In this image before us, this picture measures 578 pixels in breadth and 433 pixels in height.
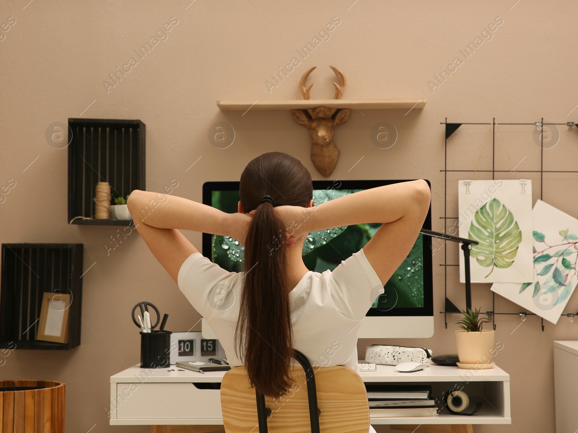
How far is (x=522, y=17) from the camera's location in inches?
92.2

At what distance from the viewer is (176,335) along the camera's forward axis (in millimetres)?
2100

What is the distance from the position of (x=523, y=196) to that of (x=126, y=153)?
1.80 metres

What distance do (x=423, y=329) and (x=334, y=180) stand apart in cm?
73

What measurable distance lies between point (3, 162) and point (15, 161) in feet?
0.19

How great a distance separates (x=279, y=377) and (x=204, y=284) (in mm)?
237

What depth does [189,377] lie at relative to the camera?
6.02ft

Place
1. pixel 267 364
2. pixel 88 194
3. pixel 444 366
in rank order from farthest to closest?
1. pixel 88 194
2. pixel 444 366
3. pixel 267 364

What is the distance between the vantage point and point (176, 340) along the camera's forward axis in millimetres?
2098

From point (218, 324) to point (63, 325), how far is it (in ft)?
5.13

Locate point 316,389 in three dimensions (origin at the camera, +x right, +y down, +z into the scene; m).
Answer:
(0.05, 0.32, 0.95)

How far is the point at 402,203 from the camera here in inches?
36.1

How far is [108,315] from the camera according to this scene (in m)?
2.35

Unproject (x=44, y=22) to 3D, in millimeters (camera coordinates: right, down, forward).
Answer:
(-1136, -904, 2451)

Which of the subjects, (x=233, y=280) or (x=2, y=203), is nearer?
(x=233, y=280)

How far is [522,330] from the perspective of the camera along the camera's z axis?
2255 mm

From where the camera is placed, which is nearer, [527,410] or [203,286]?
[203,286]

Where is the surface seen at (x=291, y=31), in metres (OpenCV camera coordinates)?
(0.01, -0.85, 2.38)

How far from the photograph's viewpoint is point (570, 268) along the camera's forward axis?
224 cm

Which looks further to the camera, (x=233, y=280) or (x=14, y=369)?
(x=14, y=369)

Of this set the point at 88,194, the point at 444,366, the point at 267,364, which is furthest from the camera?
the point at 88,194

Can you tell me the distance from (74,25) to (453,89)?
177cm

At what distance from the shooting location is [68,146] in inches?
93.2
